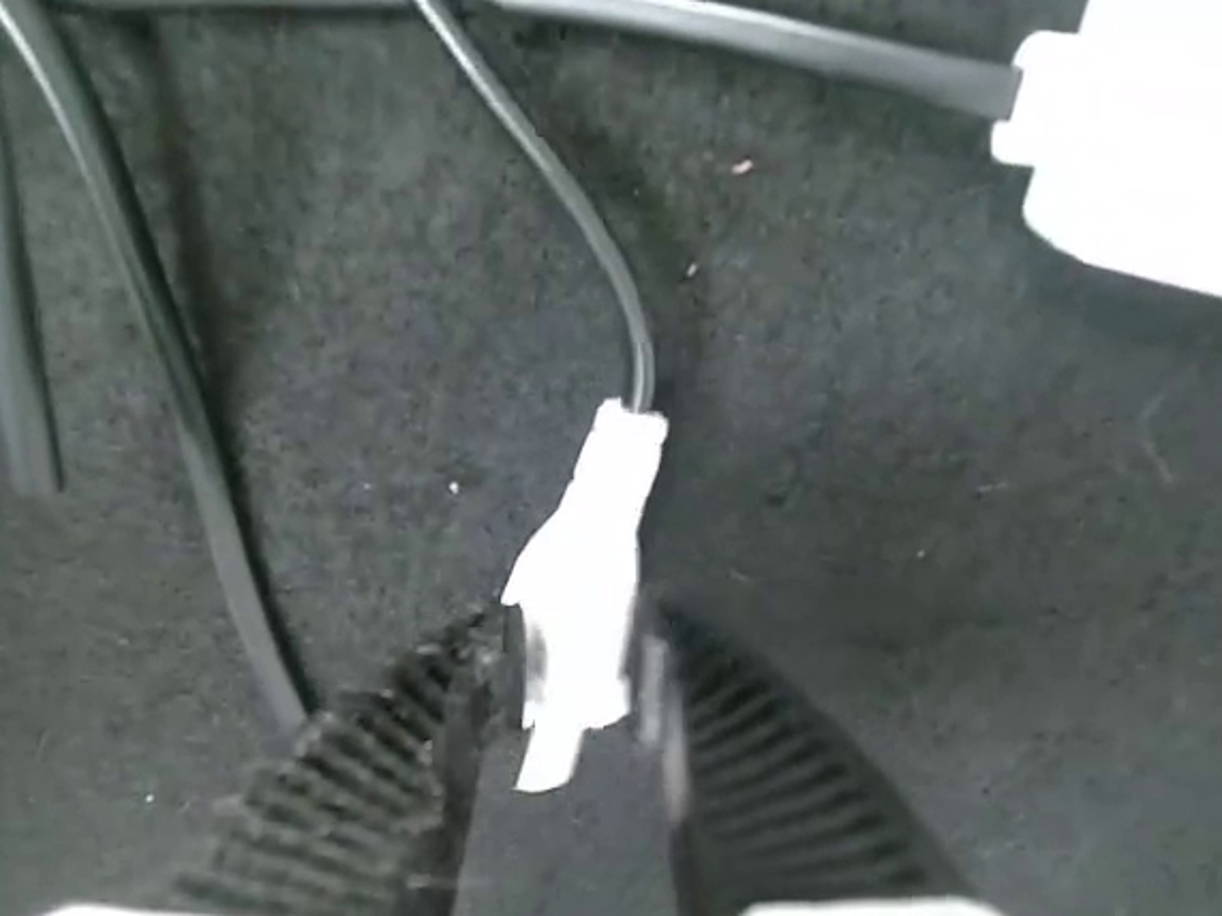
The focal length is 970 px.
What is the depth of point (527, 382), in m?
0.123
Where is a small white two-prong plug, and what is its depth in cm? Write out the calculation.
Position in the image: (587, 581)
Edge pixels: (546, 791), (599, 405)
Apparent span = √((599 - 546)² + (791 - 405)²) = 390 px
Real span ≈ 5.3 cm
Depth = focal length × real span / apparent span = 970 × 5.3 / 390 = 13.2 cm
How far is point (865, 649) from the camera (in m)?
0.139
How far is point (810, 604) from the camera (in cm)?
13.6
